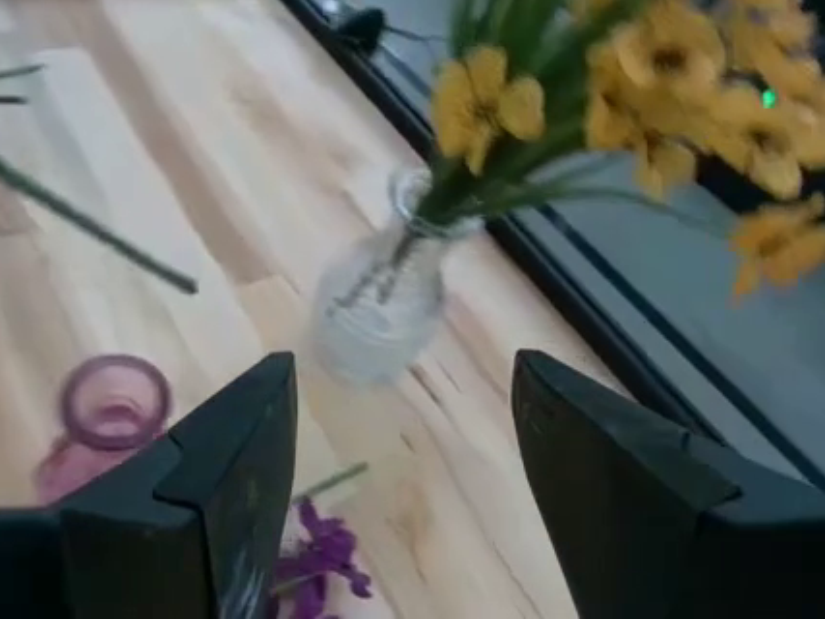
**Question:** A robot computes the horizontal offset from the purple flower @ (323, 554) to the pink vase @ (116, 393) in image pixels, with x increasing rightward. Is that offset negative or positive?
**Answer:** Negative

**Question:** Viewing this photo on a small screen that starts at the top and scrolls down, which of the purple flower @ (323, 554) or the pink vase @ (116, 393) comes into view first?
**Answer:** The pink vase

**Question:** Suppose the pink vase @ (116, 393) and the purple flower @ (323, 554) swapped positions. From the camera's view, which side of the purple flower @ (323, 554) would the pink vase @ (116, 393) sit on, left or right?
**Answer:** Right

